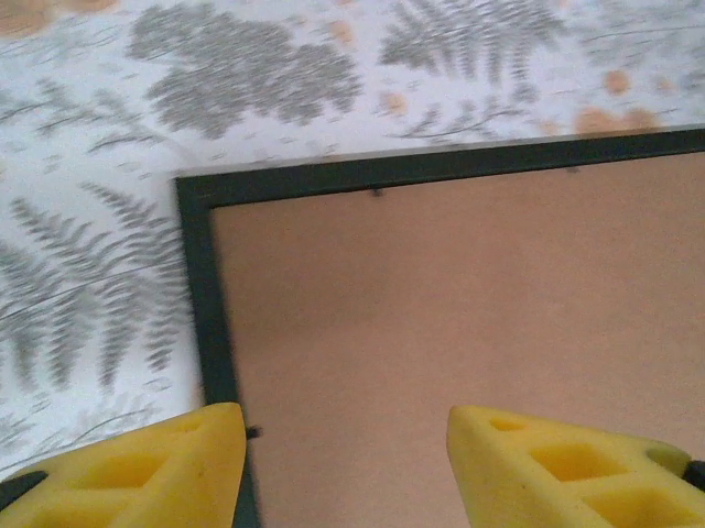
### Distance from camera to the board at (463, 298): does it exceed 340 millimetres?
no

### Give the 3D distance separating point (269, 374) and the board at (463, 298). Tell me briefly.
It's about 112 millimetres.

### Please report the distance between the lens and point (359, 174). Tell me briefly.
The camera is 235 millimetres from point (359, 174).

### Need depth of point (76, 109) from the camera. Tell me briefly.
Around 217 millimetres.

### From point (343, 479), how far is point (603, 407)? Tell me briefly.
The distance is about 153 millimetres.

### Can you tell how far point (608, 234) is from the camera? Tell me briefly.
Approximately 273 millimetres.

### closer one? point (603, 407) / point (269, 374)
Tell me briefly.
point (269, 374)

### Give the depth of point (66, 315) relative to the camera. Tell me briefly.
The camera is 192 millimetres from point (66, 315).

